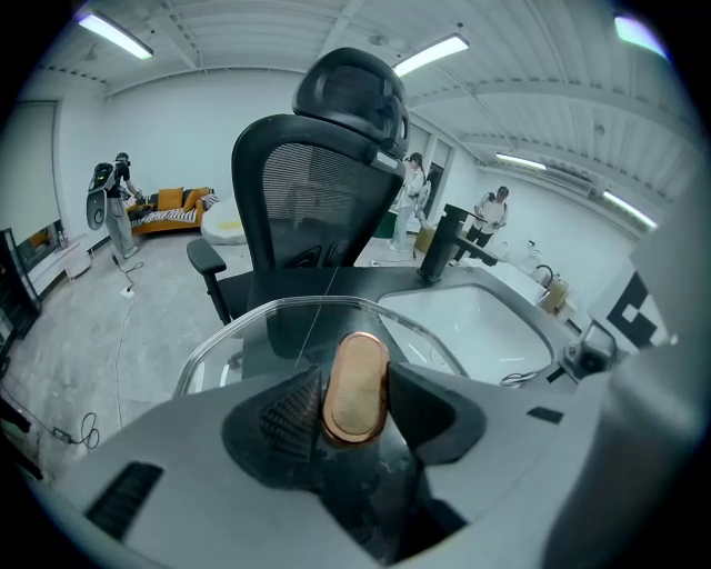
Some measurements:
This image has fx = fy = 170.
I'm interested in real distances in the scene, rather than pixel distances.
| straight-line distance pixel (436, 200) to pixel (409, 419) | 518.8 centimetres |
| pixel (267, 155)–pixel (267, 357) distance | 25.4 centimetres |
| pixel (452, 181) to pixel (248, 179) dist | 532.7 centimetres |
| pixel (436, 200) z-depth | 410.7 centimetres |
